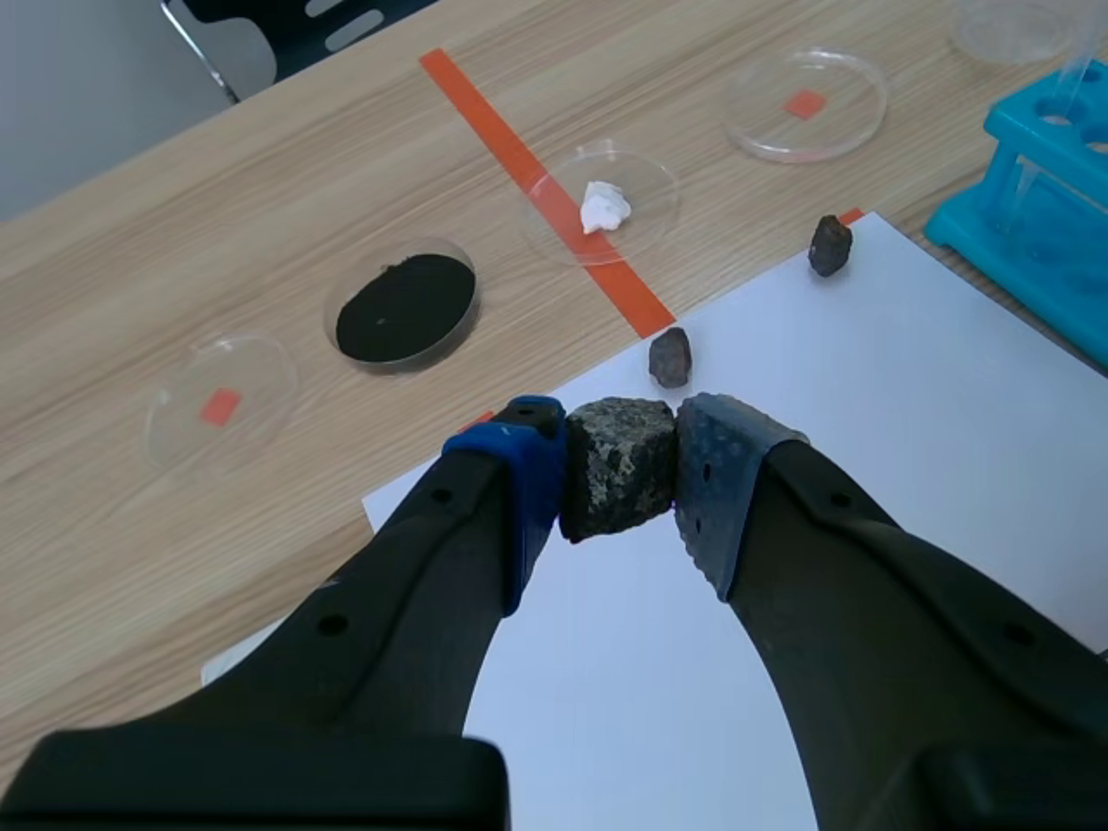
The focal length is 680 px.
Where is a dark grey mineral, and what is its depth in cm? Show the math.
Pixel: (828, 251)
Edge pixels: (821, 276), (839, 221)
Size in the image = √((839 − 821)² + (276 − 221)²) = 58 px
Real size ≈ 2.7 cm
Depth = focal length × real size / size in the image = 680 × 2.7 / 58 = 31.7 cm
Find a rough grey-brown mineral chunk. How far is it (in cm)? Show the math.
Pixel: (620, 471)
Edge pixels: (615, 531), (624, 398)
Size in the image = √((624 − 615)² + (531 − 398)²) = 133 px
Real size ≈ 2.9 cm
Depth = focal length × real size / size in the image = 680 × 2.9 / 133 = 14.8 cm
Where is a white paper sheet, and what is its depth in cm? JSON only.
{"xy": [625, 700], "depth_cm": 25.8}
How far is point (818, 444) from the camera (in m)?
0.293
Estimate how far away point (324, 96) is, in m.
0.513
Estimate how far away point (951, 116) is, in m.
0.375
